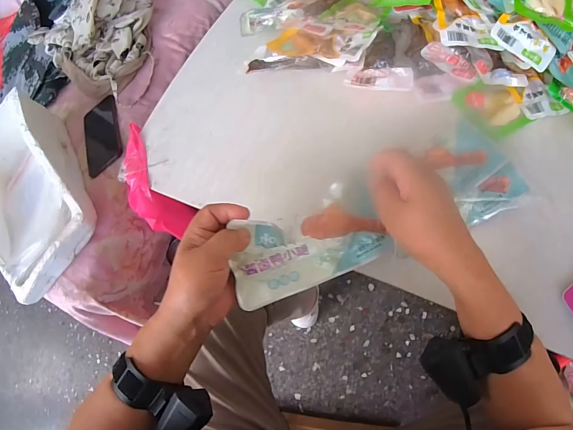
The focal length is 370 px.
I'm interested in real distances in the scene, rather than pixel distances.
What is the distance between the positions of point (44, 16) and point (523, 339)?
1167 millimetres

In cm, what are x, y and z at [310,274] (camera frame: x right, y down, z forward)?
(2.0, 5.1, 31.7)

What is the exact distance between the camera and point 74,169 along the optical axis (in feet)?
1.871

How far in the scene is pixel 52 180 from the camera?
520 mm

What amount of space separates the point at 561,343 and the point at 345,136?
1.109 feet

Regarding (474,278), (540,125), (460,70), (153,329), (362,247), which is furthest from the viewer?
(460,70)

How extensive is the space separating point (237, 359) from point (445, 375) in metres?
0.259

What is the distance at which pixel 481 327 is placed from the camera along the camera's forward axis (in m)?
0.254

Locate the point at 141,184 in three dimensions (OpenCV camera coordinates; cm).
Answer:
(-20.0, -4.6, 48.8)

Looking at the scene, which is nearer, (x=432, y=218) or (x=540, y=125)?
(x=432, y=218)

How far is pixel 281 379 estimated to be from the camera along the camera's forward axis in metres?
0.799

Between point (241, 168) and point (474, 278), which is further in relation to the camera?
point (241, 168)

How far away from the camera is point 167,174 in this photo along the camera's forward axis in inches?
19.04

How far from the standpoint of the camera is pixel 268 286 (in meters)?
0.311

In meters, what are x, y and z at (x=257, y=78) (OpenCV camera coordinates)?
(-0.043, -0.191, 0.497)

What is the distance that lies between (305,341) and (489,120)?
63.2cm

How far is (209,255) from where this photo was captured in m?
0.285

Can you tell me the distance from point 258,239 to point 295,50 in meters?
0.274

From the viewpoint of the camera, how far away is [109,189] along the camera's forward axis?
58.9 centimetres

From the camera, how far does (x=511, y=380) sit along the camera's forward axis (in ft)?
0.825

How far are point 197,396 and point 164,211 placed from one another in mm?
263

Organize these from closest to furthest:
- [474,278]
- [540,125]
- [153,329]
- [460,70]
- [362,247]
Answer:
[474,278], [153,329], [362,247], [540,125], [460,70]
